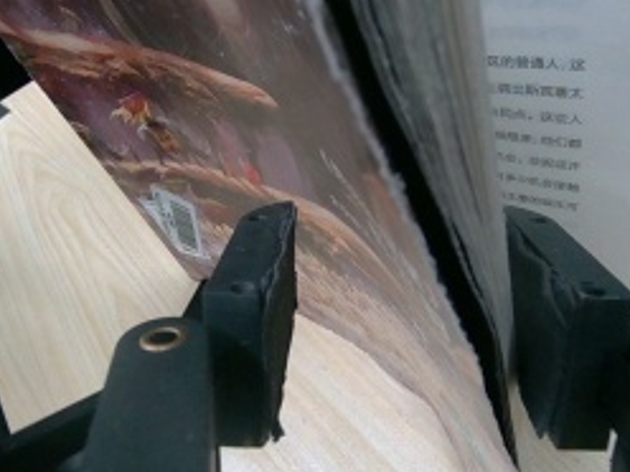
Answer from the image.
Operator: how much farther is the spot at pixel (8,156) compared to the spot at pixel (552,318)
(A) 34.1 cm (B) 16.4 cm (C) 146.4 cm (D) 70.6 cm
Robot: (A)
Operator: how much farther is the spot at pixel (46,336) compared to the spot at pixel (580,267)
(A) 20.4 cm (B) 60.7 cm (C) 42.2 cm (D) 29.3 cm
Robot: (A)
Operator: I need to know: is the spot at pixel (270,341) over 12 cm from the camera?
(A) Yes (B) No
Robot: (B)
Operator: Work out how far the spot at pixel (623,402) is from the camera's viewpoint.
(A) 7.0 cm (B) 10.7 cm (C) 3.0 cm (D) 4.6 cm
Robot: (A)
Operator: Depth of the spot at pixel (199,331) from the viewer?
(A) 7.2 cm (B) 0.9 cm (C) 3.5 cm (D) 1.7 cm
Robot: (A)
